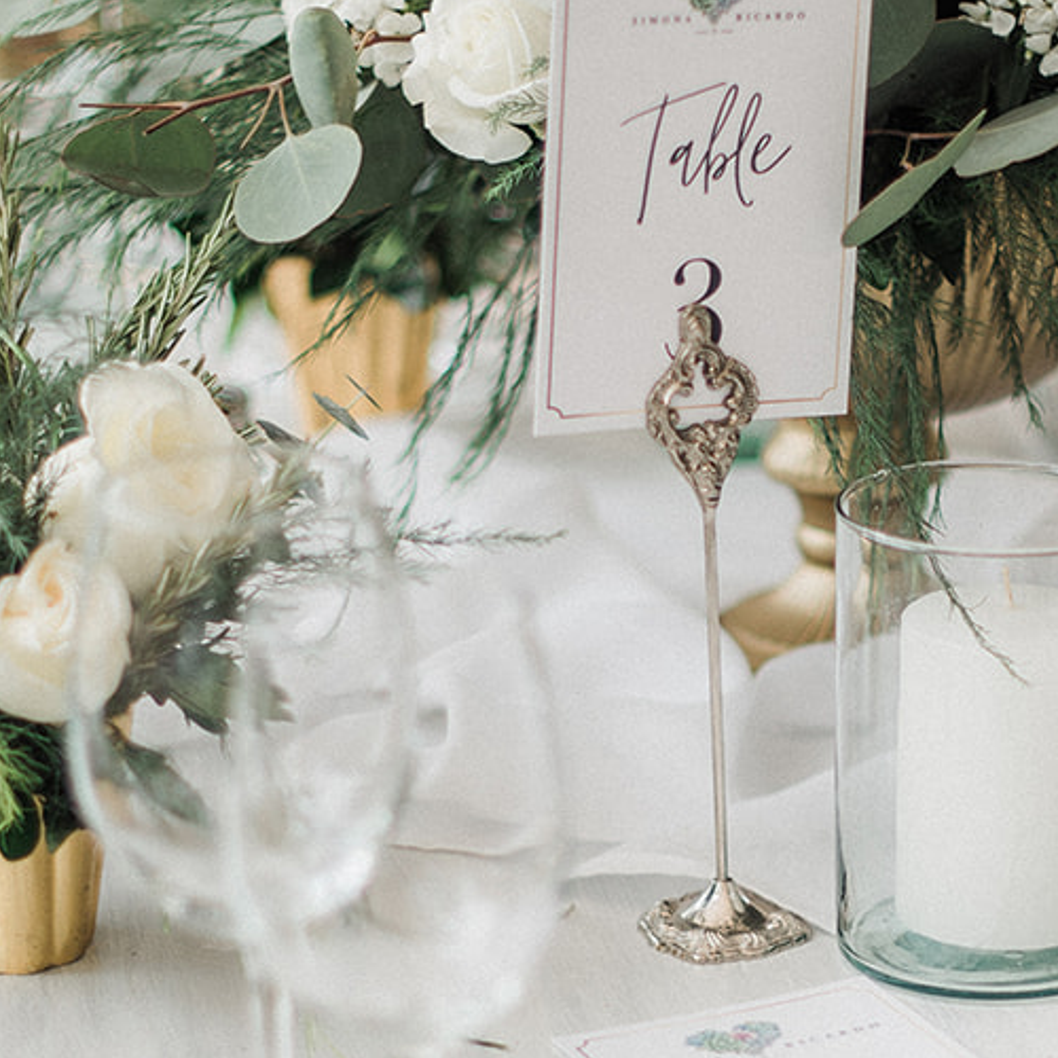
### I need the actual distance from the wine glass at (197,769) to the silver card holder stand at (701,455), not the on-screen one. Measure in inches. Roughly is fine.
11 inches

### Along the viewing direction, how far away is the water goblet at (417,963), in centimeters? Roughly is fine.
117 centimeters

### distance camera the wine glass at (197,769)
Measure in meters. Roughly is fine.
1.29 meters

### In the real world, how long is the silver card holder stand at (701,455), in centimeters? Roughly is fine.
21 centimeters

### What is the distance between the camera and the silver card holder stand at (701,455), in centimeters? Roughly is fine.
151 centimeters

